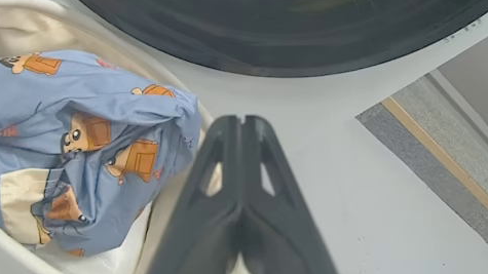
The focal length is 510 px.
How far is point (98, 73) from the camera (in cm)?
39.7
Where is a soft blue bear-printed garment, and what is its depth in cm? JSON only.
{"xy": [50, 111], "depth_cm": 37.3}
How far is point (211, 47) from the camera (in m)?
0.444
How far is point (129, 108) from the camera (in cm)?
38.9
